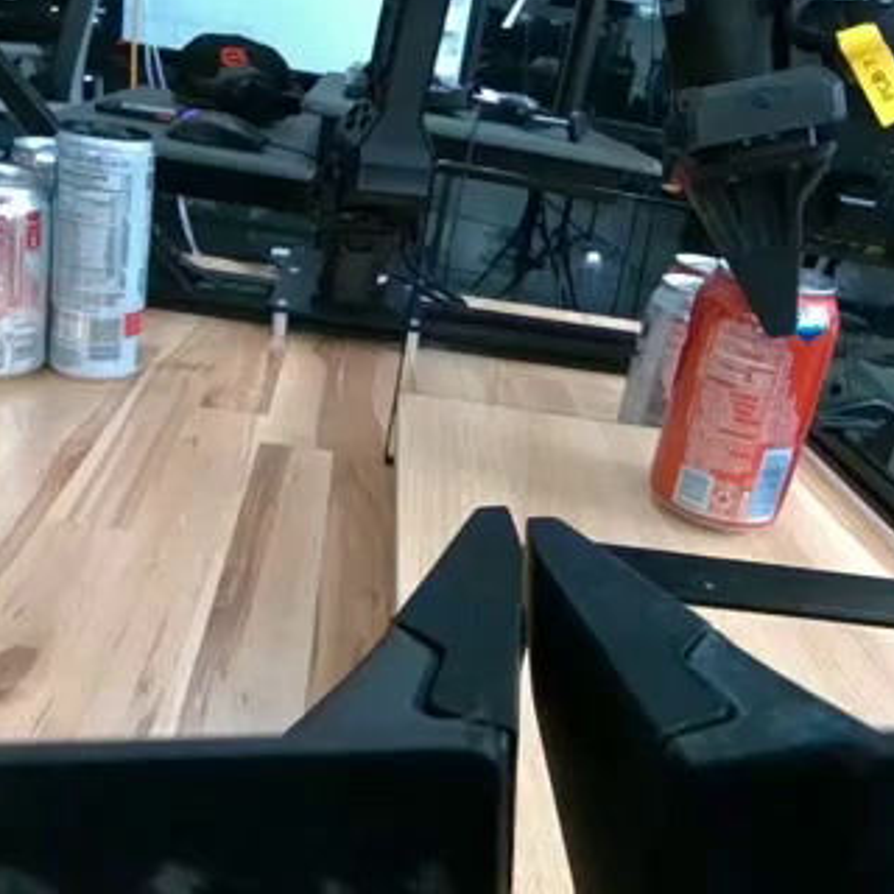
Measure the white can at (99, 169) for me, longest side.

~152 millimetres

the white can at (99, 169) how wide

~53 millimetres

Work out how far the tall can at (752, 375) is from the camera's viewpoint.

~420 millimetres

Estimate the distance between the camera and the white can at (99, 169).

~528 millimetres

